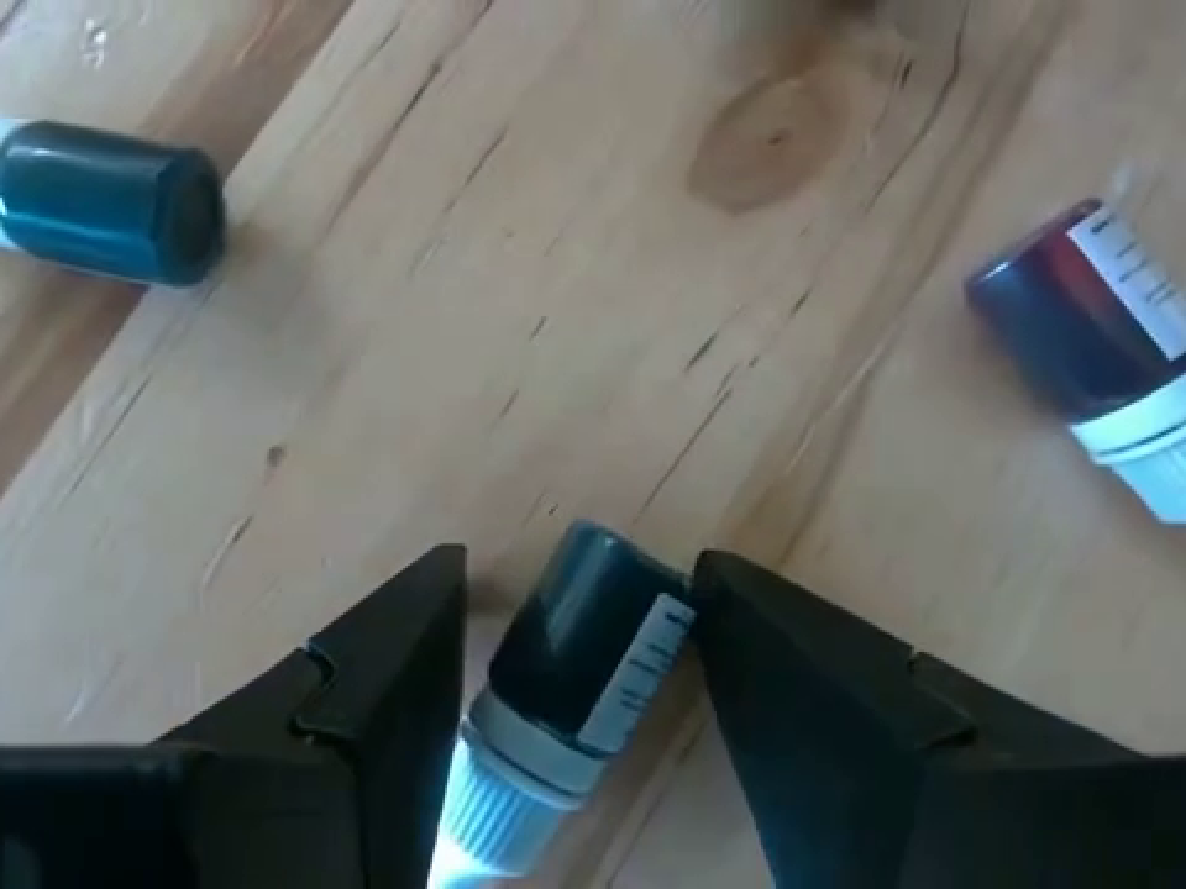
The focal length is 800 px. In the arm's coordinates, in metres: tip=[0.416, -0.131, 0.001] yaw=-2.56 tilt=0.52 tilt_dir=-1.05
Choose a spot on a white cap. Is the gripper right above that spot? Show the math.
White cap: pixel (510, 796)
Going straight down, the gripper lands at: (598, 590)
Gap right in the image ≈ -0.013 m
Gap up in the image ≈ -0.023 m
Image right, in the arm's axes = (cos(yaw), sin(yaw)) = (cos(-2.56), sin(-2.56)) = (-0.836, -0.549)
Image up, in the arm's axes = (-sin(yaw), cos(yaw)) = (0.549, -0.836)
Move = gap right × image right + gap up × image up = -0.013 × (-0.836, -0.549) + (-0.023) × (0.549, -0.836) = (-0.002, 0.026) m
Target = tip + move = (0.416, -0.131) + (-0.002, 0.026) = (0.414, -0.105) m
Length of the move = √((-0.002)² + 0.026²) = 0.026 m
Lined up (within 0.02 m)? 0.026 ≥ 0.02, so no
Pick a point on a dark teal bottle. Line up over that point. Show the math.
Dark teal bottle: pixel (63, 203)
Going straight down, the gripper lands at: (598, 590)
Gap right in the image ≈ -0.067 m
Gap up in the image ≈ 0.046 m
Image right, in the arm's axes = (cos(yaw), sin(yaw)) = (cos(-2.56), sin(-2.56)) = (-0.836, -0.549)
Image up, in the arm's axes = (-sin(yaw), cos(yaw)) = (0.549, -0.836)
Move = gap right × image right + gap up × image up = -0.067 × (-0.836, -0.549) + 0.046 × (0.549, -0.836) = (0.081, -0.002) m
Target = tip + move = (0.416, -0.131) + (0.081, -0.002) = (0.497, -0.133) m
Length of the move = √(0.081² + (-0.002)²) = 0.081 m
Lined up before moving (within 0.02 m)? 0.081 ≥ 0.02, so no
